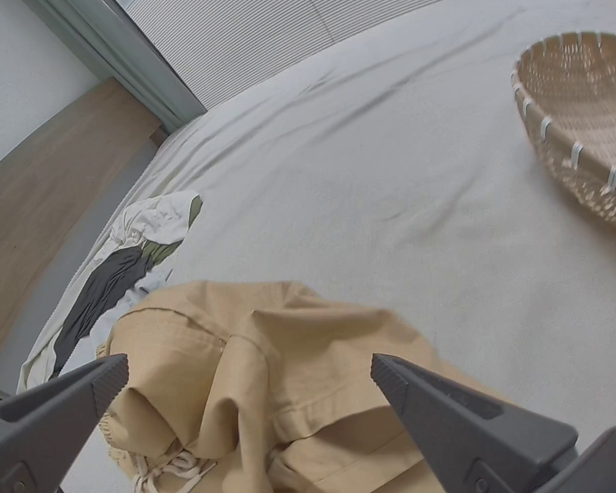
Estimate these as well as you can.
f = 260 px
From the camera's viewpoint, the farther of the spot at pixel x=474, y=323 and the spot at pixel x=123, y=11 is the spot at pixel x=123, y=11.
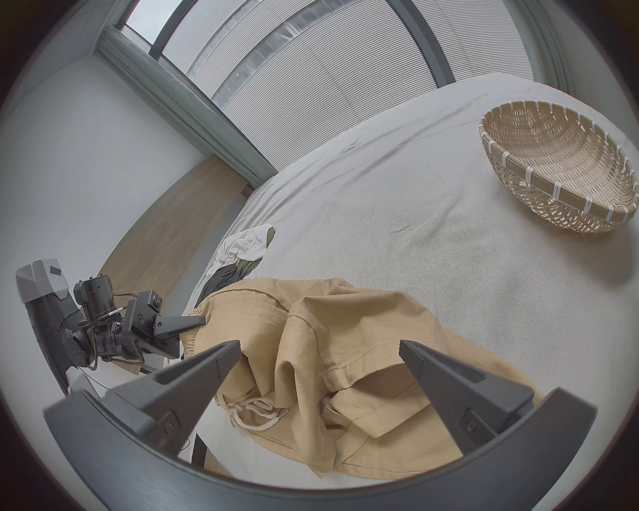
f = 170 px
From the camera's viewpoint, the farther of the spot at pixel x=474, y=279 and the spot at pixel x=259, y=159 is the spot at pixel x=259, y=159.
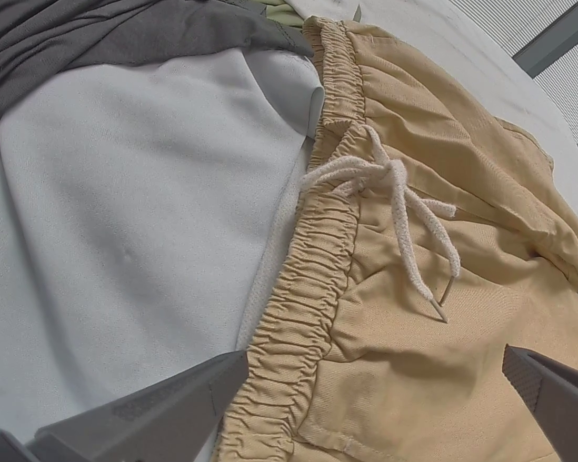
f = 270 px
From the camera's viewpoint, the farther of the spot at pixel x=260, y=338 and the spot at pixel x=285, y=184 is the spot at pixel x=285, y=184.
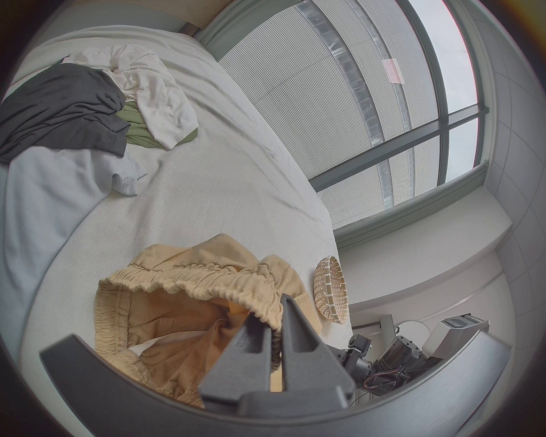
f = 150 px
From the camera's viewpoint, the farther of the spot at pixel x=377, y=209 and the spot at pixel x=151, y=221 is the spot at pixel x=377, y=209.
